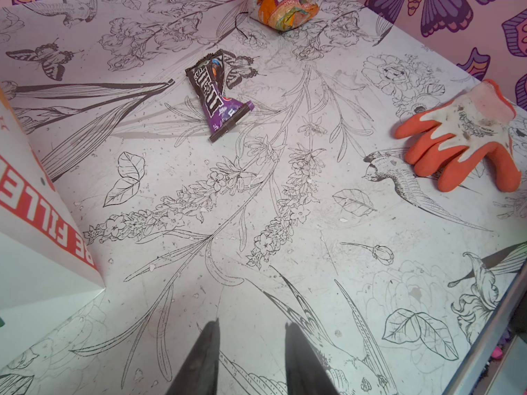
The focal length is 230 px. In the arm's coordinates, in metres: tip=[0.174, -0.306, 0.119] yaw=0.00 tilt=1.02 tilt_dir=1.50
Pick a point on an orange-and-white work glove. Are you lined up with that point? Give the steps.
Orange-and-white work glove: pixel (466, 127)
Spot straight below the gripper: (236, 345)
Gap right in the picture ≈ 0.300 m
Gap up in the picture ≈ 0.239 m
Picture right, in the arm's axes = (cos(yaw), sin(yaw)) = (cos(0.00), sin(0.00)) = (1.000, 0.000)
Picture up, in the arm's axes = (-sin(yaw), cos(yaw)) = (0.000, 1.000)
Move = gap right × picture right + gap up × picture up = 0.300 × (1.000, 0.000) + 0.239 × (0.000, 1.000) = (0.300, 0.239) m
New position = tip + move = (0.174, -0.306) + (0.300, 0.239) = (0.474, -0.067) m
Distance to move = √(0.300² + 0.239²) = 0.384 m
Lined up (within 0.02 m)? 0.384 ≥ 0.02, so no
